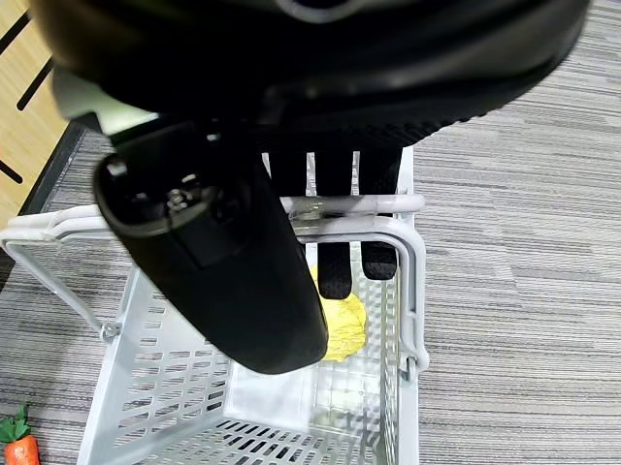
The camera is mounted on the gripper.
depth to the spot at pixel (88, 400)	53.5 cm.
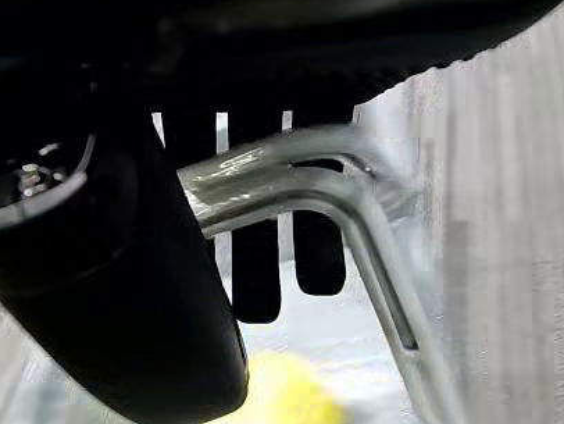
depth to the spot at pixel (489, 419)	57.5 cm.
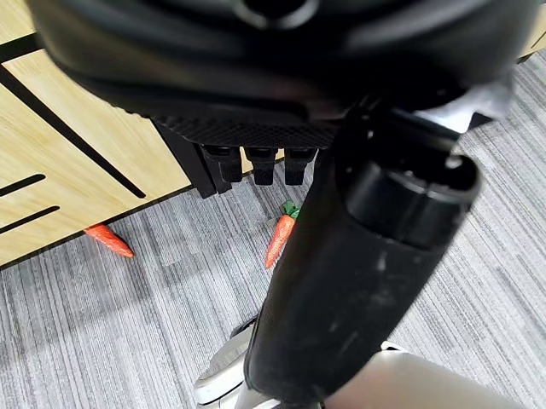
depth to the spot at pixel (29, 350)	57.2 cm.
